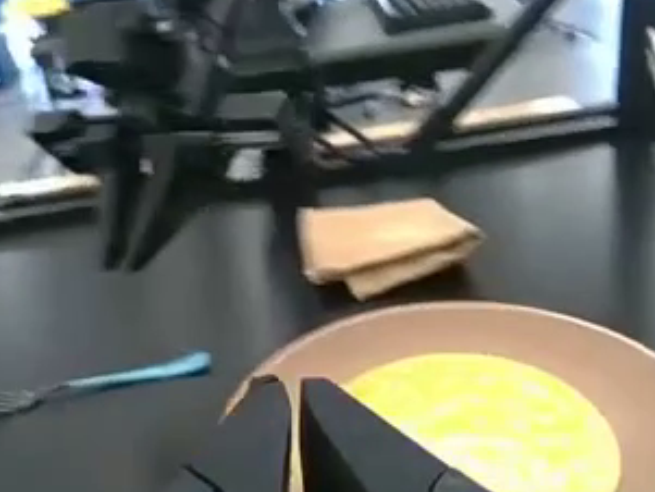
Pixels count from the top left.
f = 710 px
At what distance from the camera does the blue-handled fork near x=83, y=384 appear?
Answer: approx. 46cm
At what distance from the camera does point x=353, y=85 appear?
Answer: approx. 106cm
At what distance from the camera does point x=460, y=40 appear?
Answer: approx. 103cm
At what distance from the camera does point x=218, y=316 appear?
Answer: approx. 53cm
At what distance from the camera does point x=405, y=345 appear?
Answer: approx. 40cm
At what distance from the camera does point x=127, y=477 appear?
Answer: approx. 38cm
